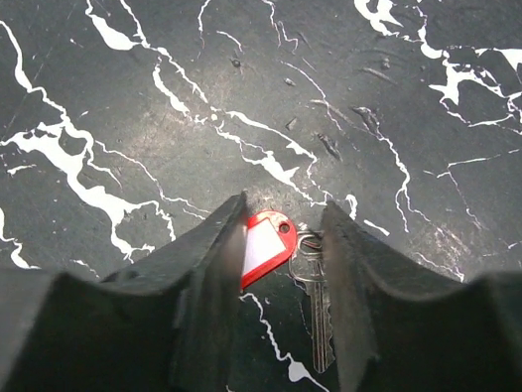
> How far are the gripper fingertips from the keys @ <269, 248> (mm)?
17
